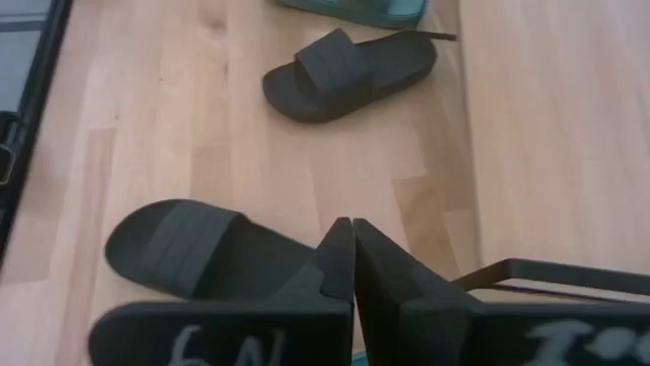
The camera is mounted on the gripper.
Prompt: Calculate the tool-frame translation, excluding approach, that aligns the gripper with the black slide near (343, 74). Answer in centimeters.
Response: 1.3cm right, 3.7cm up

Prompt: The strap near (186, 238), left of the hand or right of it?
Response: left

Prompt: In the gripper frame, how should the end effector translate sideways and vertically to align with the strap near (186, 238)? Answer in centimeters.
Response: 13.5cm left, 9.7cm down

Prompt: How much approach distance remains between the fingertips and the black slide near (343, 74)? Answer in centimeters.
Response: around 31.8cm

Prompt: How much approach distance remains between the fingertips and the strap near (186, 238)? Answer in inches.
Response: around 6.6in

